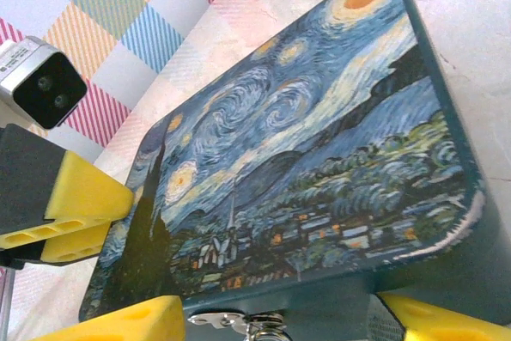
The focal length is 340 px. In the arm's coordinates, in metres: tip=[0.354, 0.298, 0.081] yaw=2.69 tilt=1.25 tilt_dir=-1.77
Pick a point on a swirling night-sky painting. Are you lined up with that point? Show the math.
Swirling night-sky painting: at (312, 162)
Going straight down, the gripper lands at: (276, 312)
Offset right in the image ≈ 0.020 m
Offset up in the image ≈ 0.039 m
Image right, in the arm's axes = (cos(yaw), sin(yaw)) = (cos(2.69), sin(2.69)) = (-0.900, 0.436)
Image up, in the arm's axes = (-sin(yaw), cos(yaw)) = (-0.436, -0.900)
Move = offset right × image right + offset up × image up = 0.020 × (-0.900, 0.436) + 0.039 × (-0.436, -0.900) = (-0.035, -0.026) m
New position = tip + move = (0.354, 0.298) + (-0.035, -0.026) = (0.319, 0.272) m
Distance to move = √((-0.035)² + (-0.026)²) = 0.044 m
Lined up (within 0.02 m)? 0.044 ≥ 0.02, so no
